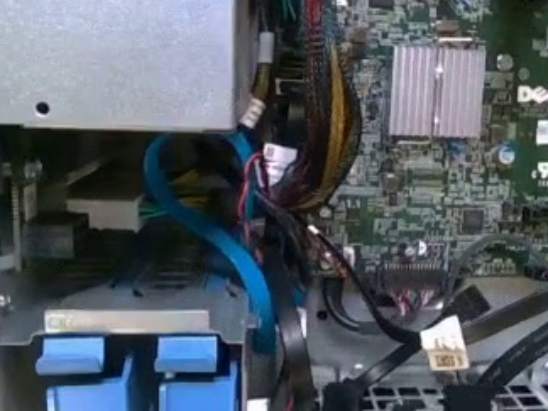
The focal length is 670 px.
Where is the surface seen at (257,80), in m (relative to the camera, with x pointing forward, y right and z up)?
(0.305, -0.007, 0.057)

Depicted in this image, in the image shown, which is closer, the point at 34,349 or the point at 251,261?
the point at 34,349

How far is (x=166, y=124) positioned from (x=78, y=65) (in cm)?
2.4

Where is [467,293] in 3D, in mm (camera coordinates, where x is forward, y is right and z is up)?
(310, 92, -42)

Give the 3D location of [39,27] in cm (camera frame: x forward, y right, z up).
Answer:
(16.3, -5.5, 4.2)

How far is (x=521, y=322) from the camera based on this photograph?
0.32 meters

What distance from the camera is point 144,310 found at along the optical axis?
190mm

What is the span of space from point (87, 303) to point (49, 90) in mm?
62

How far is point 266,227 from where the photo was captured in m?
0.25

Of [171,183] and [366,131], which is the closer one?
[171,183]

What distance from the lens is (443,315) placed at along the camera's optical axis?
313 millimetres

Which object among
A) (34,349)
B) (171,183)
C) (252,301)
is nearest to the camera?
(34,349)

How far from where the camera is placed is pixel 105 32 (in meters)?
0.16

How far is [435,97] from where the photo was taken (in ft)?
0.99

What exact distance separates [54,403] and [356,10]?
0.671ft

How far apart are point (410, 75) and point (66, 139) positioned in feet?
0.52

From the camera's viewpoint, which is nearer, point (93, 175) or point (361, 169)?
point (93, 175)

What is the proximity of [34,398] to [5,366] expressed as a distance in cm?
3.1

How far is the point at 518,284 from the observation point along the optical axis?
0.34 m

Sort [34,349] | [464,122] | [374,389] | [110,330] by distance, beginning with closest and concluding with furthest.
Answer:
[110,330] < [34,349] < [464,122] < [374,389]

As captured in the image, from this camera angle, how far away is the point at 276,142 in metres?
0.29

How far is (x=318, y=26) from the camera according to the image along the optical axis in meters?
0.23

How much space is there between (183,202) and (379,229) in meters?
0.11
